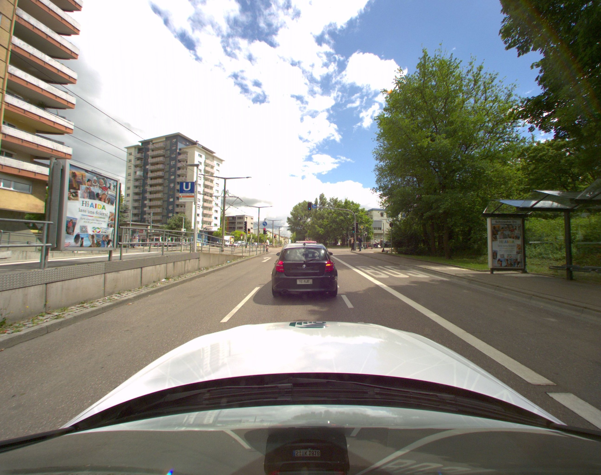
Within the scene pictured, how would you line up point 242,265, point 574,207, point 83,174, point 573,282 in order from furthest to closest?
point 242,265
point 574,207
point 573,282
point 83,174

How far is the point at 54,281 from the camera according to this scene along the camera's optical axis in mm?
4368

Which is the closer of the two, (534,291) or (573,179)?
(534,291)

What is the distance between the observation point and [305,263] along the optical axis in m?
5.40

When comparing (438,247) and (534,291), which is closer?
(534,291)

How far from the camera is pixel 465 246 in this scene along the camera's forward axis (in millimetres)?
18644

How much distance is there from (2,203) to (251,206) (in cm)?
3648

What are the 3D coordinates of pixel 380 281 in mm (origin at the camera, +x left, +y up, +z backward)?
(-2630, -1566, -7820)

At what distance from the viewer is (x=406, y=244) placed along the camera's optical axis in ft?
66.4

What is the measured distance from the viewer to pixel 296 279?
5334 mm

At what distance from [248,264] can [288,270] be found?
350 inches

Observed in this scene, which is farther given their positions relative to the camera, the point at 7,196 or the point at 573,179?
the point at 573,179

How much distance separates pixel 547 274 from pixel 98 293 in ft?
51.3

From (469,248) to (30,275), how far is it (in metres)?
23.3

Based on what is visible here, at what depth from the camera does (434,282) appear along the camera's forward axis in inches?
304

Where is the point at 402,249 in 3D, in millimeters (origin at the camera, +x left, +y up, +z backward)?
(-9349, -1279, -21451)

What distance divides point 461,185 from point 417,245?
729cm

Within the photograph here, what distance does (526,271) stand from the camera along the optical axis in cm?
896

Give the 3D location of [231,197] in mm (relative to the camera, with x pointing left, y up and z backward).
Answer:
(9517, 5032, -29232)

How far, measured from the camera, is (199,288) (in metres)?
7.02

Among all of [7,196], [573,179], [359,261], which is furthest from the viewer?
[573,179]

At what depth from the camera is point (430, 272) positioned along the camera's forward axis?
989cm

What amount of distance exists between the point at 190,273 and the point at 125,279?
3.27 m
